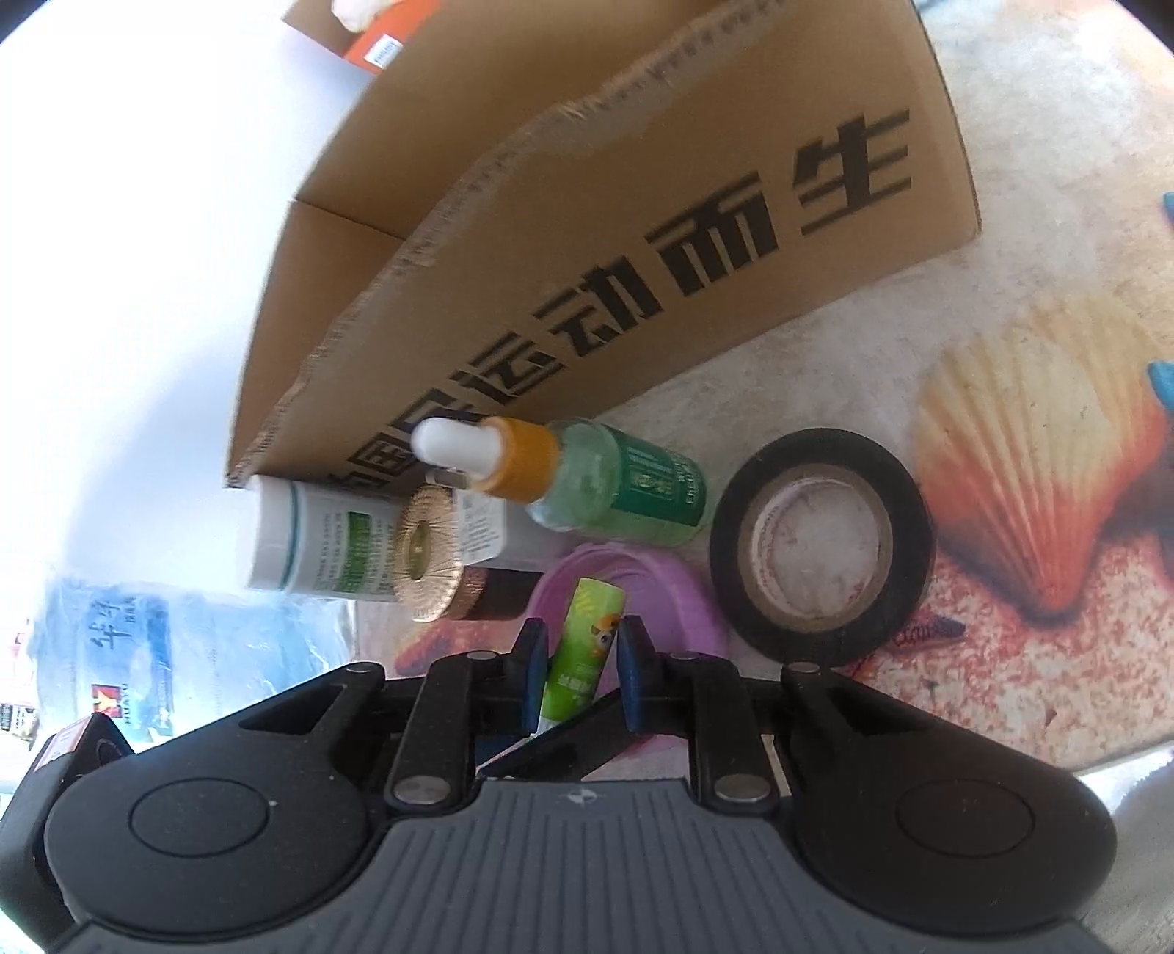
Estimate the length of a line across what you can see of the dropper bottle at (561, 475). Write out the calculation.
Actual size ≈ 2.7 cm
Opposite edges: (551, 528), (573, 420)
Apparent size = √((573 - 551)² + (528 - 420)²) = 110 px
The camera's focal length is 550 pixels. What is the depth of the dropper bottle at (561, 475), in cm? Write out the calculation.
Depth = focal length × actual size / apparent size = 550 × 2.7 / 110 = 13.5 cm
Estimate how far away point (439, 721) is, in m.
0.071
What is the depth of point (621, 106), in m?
0.078
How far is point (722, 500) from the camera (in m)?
0.150
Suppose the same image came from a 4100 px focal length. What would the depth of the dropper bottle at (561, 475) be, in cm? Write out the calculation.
Depth = focal length × actual size / apparent size = 4100 × 2.7 / 110 = 100.6 cm
